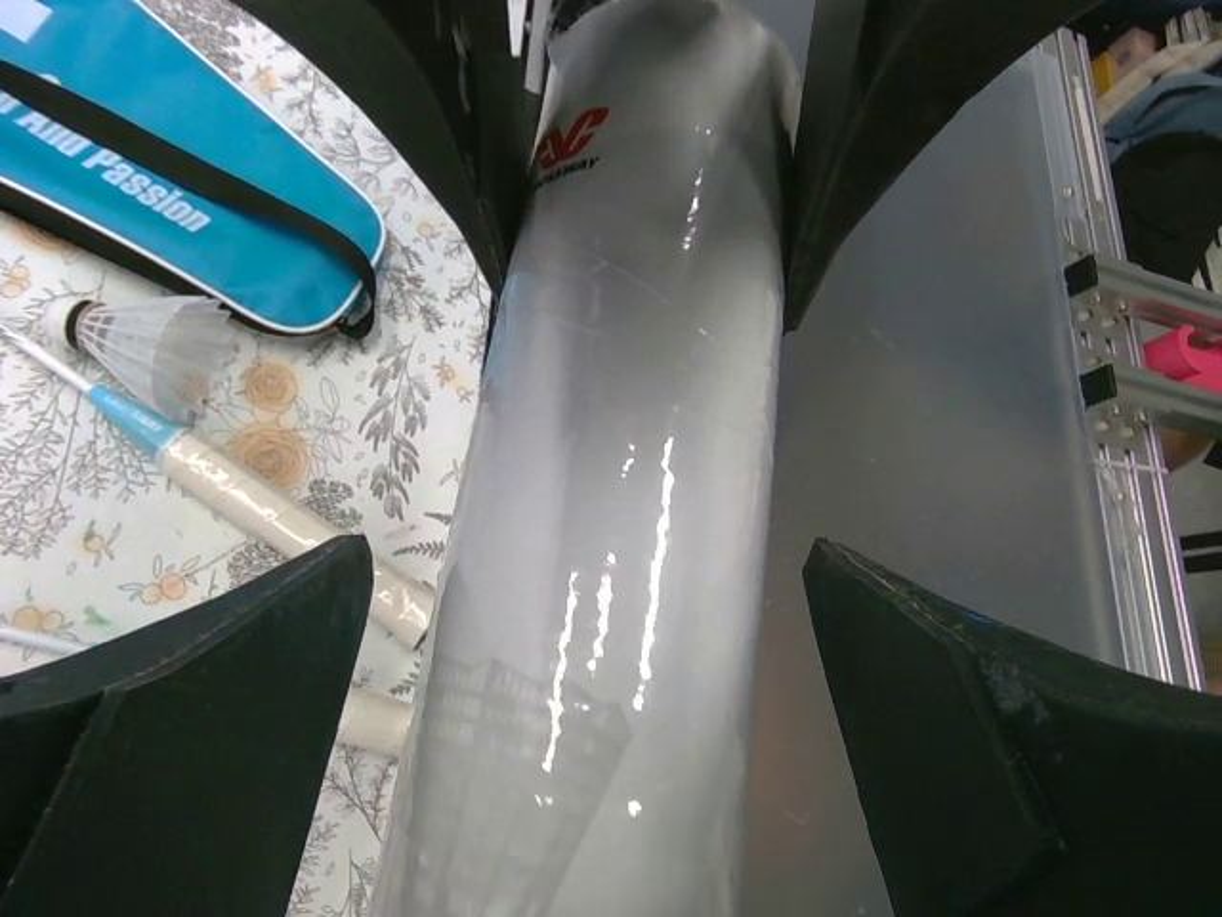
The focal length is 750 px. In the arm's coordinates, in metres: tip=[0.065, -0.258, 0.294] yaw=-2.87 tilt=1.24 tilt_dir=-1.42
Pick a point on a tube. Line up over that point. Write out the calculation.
Tube: at (631, 575)
Spot straight below the gripper: (589, 556)
Gap right in the image ~ -0.002 m
Gap up in the image ~ -0.010 m
Image right, in the arm's axes = (cos(yaw), sin(yaw)) = (cos(-2.87), sin(-2.87)) = (-0.963, -0.268)
Image up, in the arm's axes = (-sin(yaw), cos(yaw)) = (0.268, -0.963)
Move = gap right * image right + gap up * image up = -0.002 * (-0.963, -0.268) + (-0.010) * (0.268, -0.963) = (-0.001, 0.010) m
Goal = tip + move = (0.065, -0.258) + (-0.001, 0.010) = (0.064, -0.248) m
Length of the move = sqrt((-0.001)**2 + 0.010**2) = 0.010 m
Already lined up (within 0.02 m)? 0.010 < 0.02, so yes
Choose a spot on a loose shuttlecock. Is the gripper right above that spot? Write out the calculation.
Loose shuttlecock: at (153, 344)
Spot straight below the gripper: (589, 556)
Gap right in the image ~ -0.140 m
Gap up in the image ~ 0.132 m
Image right, in the arm's axes = (cos(yaw), sin(yaw)) = (cos(-2.87), sin(-2.87)) = (-0.963, -0.268)
Image up, in the arm's axes = (-sin(yaw), cos(yaw)) = (0.268, -0.963)
Move = gap right * image right + gap up * image up = -0.140 * (-0.963, -0.268) + 0.132 * (0.268, -0.963) = (0.170, -0.090) m
Goal = tip + move = (0.065, -0.258) + (0.170, -0.090) = (0.235, -0.348) m
Length of the move = sqrt(0.170**2 + (-0.090)**2) = 0.192 m
Lined up (within 0.02 m)? 0.192 >= 0.02, so no
